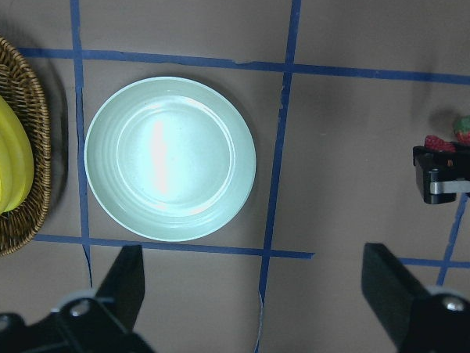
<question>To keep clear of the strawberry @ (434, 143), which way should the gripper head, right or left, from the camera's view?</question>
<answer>left</answer>
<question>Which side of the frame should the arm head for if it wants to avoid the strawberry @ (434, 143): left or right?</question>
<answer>left</answer>
